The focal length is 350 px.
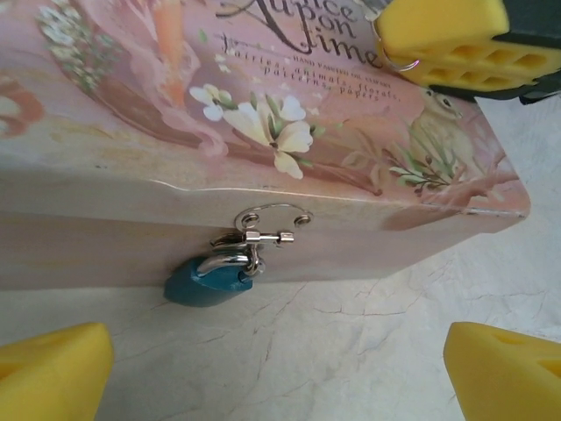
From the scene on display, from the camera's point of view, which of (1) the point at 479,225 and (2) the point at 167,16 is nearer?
(2) the point at 167,16

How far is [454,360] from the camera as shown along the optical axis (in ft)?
0.294

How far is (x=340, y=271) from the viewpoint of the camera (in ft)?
0.566

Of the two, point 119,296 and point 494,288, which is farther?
point 494,288

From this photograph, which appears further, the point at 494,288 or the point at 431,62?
the point at 494,288

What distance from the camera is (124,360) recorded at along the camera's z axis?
0.129m

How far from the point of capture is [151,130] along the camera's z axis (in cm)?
7.8

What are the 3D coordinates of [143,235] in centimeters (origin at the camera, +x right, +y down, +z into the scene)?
(-3.9, 0.7, 10.2)

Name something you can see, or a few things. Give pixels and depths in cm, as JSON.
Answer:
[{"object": "padlock", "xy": [206, 282], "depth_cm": 12.2}, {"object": "hasp", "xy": [267, 236], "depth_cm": 10.3}]

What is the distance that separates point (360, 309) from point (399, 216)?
0.091m

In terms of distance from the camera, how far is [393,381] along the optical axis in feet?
0.570

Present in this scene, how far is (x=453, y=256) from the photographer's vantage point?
242 mm

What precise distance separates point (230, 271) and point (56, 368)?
0.063m

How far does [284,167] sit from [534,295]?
27.1 cm

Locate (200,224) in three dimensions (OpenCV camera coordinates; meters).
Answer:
(-0.020, 0.003, 0.091)

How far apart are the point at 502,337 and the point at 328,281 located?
4.27 inches

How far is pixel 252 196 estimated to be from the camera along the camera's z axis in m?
0.086

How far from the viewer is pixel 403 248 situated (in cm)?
15.3
